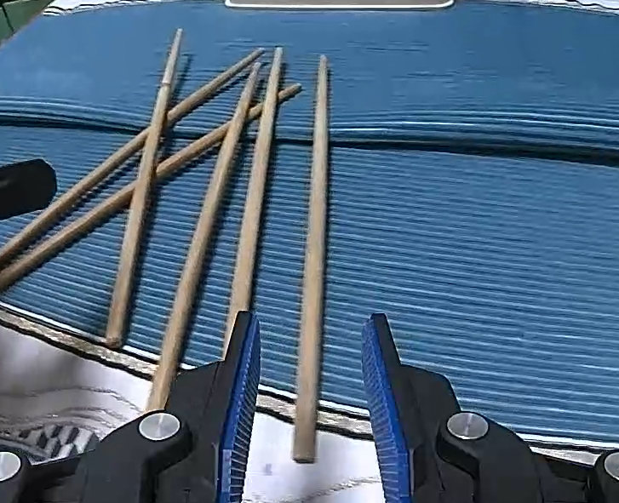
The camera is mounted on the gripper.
The blue ribbed mat at (561, 214) — depth? Roughly is fine. Say it as you would aloud.
Answer:
Twenty-two centimetres.
distance from camera to the surface at (293, 187)? Roughly is fine. Say it as you would aloud.
Answer:
Twenty-six centimetres.
What's the z-distance of the surface at (551, 432) from the camera? Roughly is fine. Say it as you would aloud.
Answer:
Sixteen centimetres.
Which lies at the greater depth: the surface at (323, 482) or the surface at (231, 490)?
Answer:
The surface at (323, 482).
If I'm looking through this camera, how far away is the surface at (596, 446)? Roughly is fine. Say it as you would aloud.
Answer:
Fifteen centimetres.
camera to the surface at (56, 8) distance pls
Roughly is fine. Say it as you would aloud.
Answer:
Fifty centimetres.
From this vantage point, how far off is the surface at (290, 356)? Roughly is fine. Say it as you would aloud.
Answer:
Twenty centimetres.
